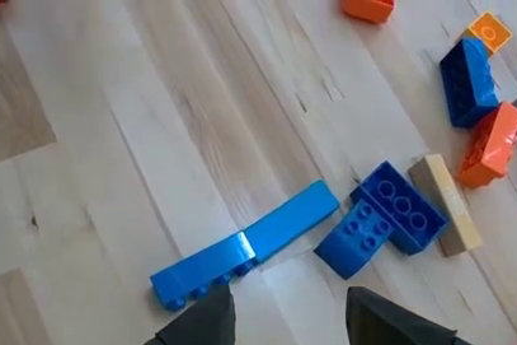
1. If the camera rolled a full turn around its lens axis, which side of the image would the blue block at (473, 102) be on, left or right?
Right.
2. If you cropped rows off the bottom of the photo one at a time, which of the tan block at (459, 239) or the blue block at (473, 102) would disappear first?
The tan block.
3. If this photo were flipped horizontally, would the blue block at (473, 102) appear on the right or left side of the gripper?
Left.
